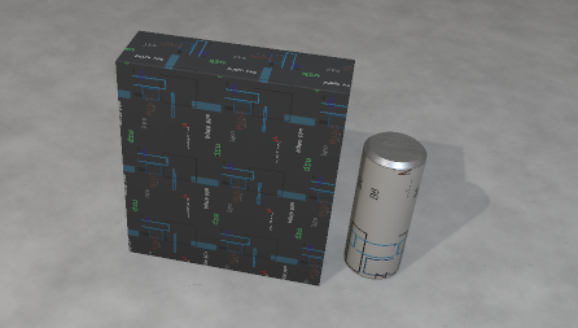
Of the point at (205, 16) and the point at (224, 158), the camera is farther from the point at (205, 16).
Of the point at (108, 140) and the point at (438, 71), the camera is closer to the point at (108, 140).
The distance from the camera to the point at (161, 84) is 540 mm.
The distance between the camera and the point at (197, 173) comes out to 585 mm.
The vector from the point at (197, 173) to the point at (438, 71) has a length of 519 mm.
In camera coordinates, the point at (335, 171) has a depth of 563 mm.
